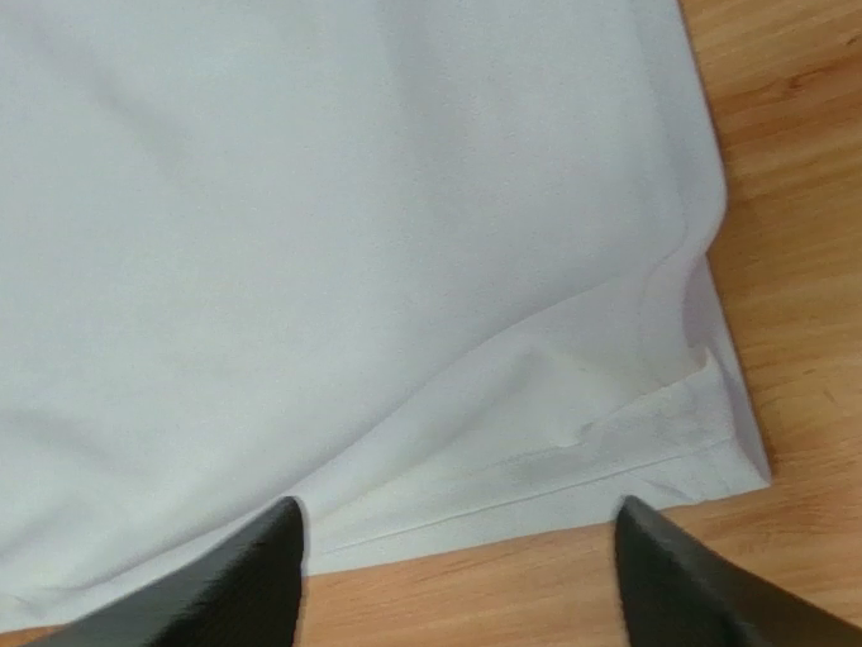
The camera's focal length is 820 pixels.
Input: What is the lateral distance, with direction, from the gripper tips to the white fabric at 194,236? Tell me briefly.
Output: Looks like 9.4 centimetres to the left.
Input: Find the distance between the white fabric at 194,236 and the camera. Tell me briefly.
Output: Close to 27.9 centimetres.
